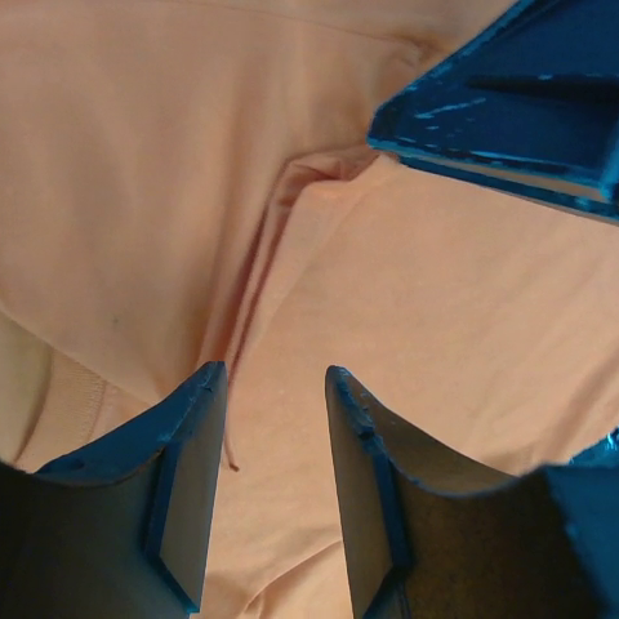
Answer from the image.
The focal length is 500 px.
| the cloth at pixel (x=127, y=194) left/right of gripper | Left |
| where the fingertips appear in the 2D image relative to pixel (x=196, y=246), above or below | Below |
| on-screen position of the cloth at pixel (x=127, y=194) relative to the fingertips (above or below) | Above |
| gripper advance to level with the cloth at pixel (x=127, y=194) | 6.5 cm |
